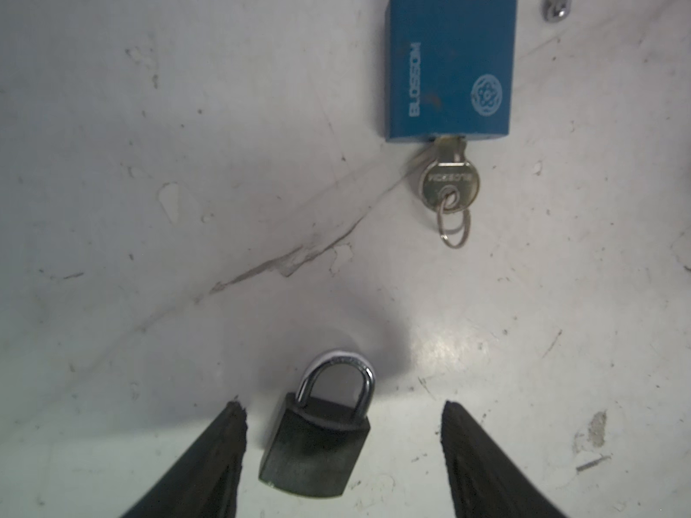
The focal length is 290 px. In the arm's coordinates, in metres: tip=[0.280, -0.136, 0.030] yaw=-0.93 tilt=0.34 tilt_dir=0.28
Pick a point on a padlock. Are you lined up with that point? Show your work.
Padlock: pixel (316, 445)
Spot straight below the gripper: (340, 398)
Error right in the image ≈ -0.009 m
Error up in the image ≈ -0.011 m
Image right, in the arm's axes = (cos(yaw), sin(yaw)) = (cos(-0.93), sin(-0.93)) = (0.598, -0.802)
Image up, in the arm's axes = (-sin(yaw), cos(yaw)) = (0.802, 0.598)
Move = error right · image right + error up · image up = -0.009 · (0.598, -0.802) + (-0.011) · (0.802, 0.598) = (-0.014, 0.001) m
Goal = tip + move = (0.280, -0.136) + (-0.014, 0.001) = (0.266, -0.135) m
Length of the move = √((-0.014)² + 0.001²) = 0.014 m
Lined up (within 0.02 m)? 0.014 < 0.02, so yes
